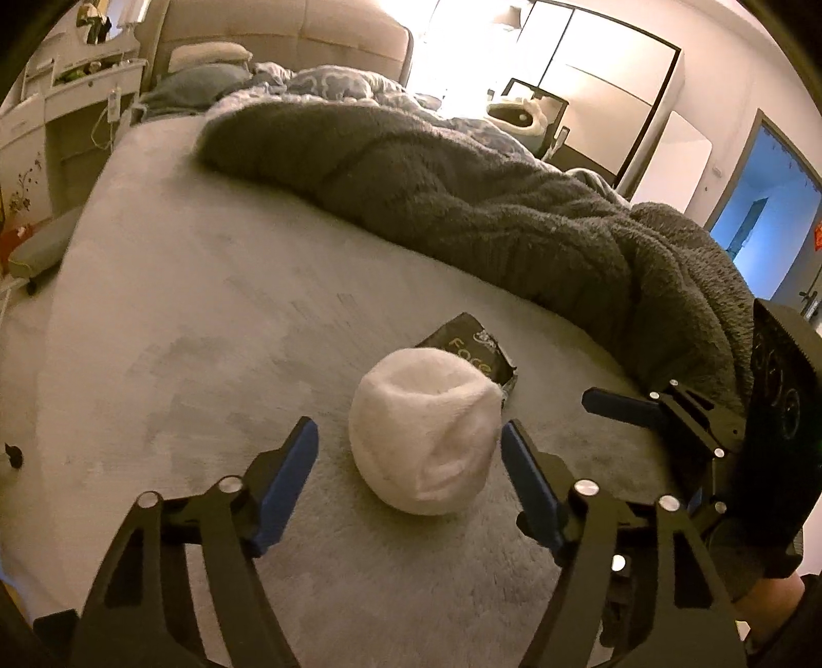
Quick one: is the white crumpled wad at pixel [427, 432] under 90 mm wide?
Yes

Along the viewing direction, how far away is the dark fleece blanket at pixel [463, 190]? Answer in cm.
It's roughly 31.5 cm from the lens.

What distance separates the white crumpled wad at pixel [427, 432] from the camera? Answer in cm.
10.5 cm from the camera.

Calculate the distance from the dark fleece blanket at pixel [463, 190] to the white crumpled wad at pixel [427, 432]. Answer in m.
I get 0.291 m.

